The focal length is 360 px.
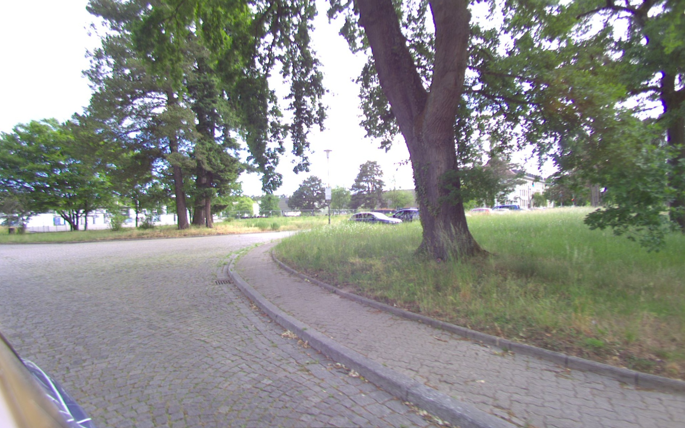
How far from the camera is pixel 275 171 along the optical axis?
13.4 m

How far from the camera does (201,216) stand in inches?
1238

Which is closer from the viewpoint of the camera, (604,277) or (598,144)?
(604,277)

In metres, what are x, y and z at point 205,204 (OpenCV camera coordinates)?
(-11.34, -0.76, 29.34)

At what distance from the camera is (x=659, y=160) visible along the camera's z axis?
5.43m

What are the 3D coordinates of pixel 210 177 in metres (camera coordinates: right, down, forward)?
(-10.90, -2.88, 29.20)

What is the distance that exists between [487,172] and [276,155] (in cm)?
859

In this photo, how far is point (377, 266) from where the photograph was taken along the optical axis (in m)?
8.13

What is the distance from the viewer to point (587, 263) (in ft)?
26.2

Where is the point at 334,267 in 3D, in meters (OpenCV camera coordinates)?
(-0.18, 1.16, 7.92)

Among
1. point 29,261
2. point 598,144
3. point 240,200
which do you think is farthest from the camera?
point 240,200

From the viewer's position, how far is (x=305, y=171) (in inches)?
506

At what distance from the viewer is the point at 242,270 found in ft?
31.4

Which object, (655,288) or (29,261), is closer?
(655,288)

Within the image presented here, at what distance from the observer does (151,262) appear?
12269mm

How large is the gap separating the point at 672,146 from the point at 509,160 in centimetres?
475

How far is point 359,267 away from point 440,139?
3184 millimetres

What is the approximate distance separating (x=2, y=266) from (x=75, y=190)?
1203 inches

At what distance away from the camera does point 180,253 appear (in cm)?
1555

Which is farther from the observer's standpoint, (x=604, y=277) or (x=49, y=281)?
(x=49, y=281)

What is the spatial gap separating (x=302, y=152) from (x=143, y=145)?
1957 cm

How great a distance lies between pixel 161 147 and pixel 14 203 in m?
18.3

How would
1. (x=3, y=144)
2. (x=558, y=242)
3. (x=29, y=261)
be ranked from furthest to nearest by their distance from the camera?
1. (x=3, y=144)
2. (x=29, y=261)
3. (x=558, y=242)
